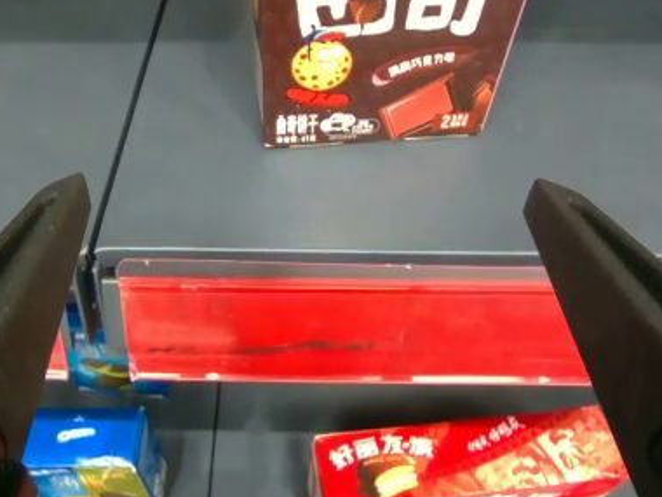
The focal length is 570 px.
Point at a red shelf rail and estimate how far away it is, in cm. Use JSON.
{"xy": [326, 326], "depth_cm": 20.1}
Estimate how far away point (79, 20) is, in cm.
30.3
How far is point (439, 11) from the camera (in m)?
0.20
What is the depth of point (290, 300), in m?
0.20
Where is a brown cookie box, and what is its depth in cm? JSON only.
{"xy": [405, 13], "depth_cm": 19.4}
